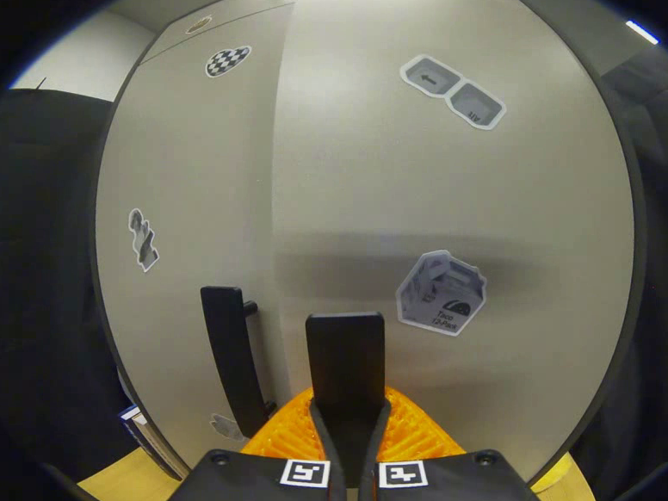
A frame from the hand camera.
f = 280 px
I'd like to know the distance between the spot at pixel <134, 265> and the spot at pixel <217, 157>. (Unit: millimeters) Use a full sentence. As the crow flies, the spot at pixel <134, 265> to the spot at pixel <217, 157> is 131 millimeters.
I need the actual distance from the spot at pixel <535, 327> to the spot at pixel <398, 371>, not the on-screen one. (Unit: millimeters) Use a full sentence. The 3D distance between the spot at pixel <535, 327> and the spot at pixel <398, 371> comes to 83 millimeters.
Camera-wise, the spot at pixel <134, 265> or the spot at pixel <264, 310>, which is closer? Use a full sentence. From the camera's viewpoint, the closer of the spot at pixel <134, 265> and the spot at pixel <264, 310> is the spot at pixel <264, 310>.
